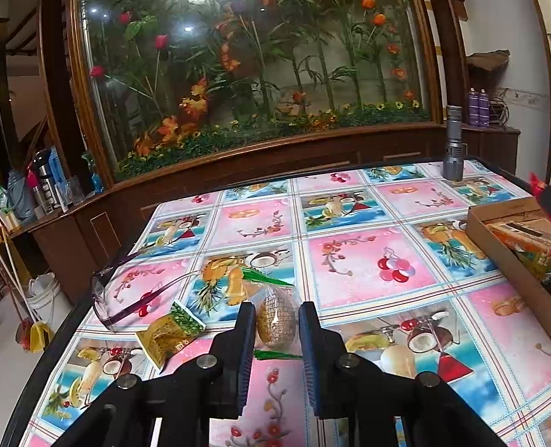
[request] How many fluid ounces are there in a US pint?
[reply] There are 16 US fluid ounces in a US pint.
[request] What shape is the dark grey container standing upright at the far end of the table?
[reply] Roughly cylindrical
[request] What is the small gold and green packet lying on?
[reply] A patterned tablecloth
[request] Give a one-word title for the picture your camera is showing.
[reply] Tabletop
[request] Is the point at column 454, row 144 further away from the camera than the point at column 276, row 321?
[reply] Yes.
